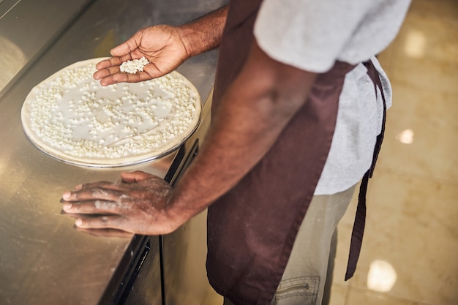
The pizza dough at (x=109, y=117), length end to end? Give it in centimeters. 34.7 cm.
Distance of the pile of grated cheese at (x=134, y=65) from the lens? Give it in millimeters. 1555 mm.
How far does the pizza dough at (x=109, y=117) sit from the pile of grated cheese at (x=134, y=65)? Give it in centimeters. 12.2 cm.
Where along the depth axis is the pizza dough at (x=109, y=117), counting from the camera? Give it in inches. 59.5 in.
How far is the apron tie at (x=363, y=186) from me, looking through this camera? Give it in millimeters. 1524 mm.
